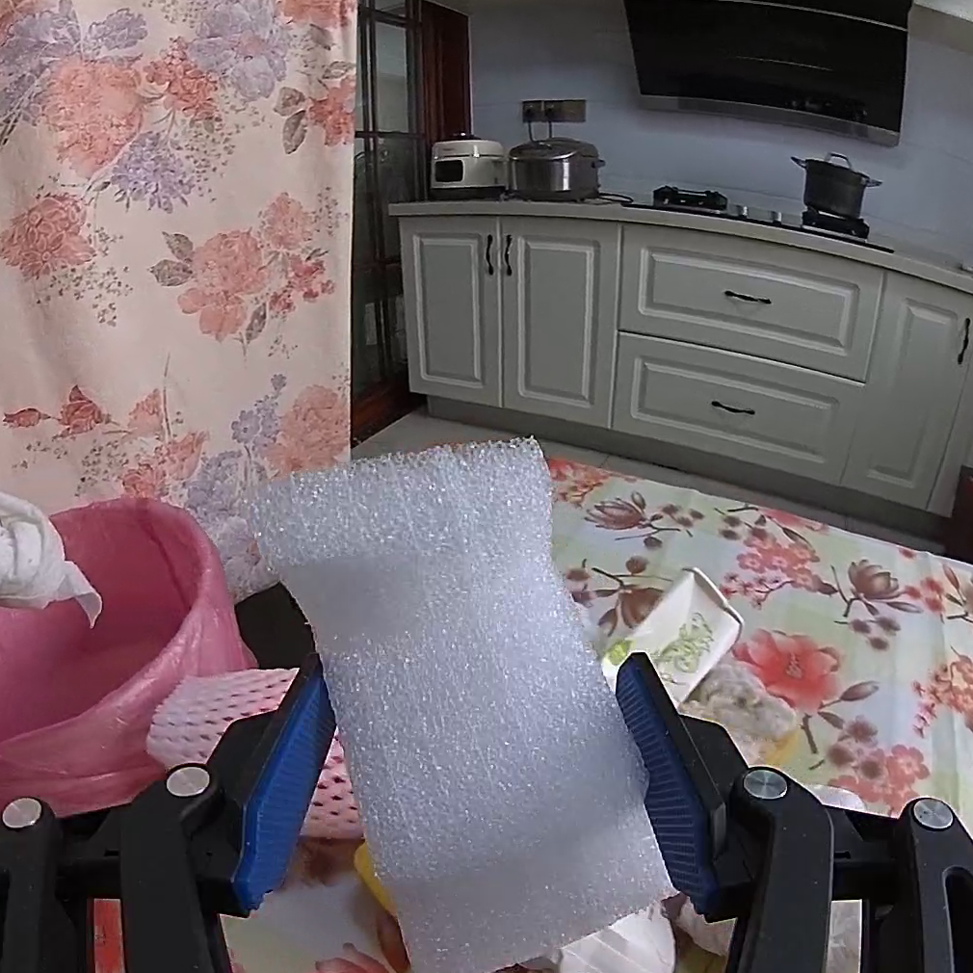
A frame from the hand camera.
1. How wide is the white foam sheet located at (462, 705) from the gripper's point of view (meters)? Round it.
0.05 meters
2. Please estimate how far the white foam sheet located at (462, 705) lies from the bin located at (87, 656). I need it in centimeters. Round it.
45 centimeters
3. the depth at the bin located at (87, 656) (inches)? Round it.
16 inches
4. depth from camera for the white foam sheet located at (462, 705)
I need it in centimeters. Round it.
10 centimeters
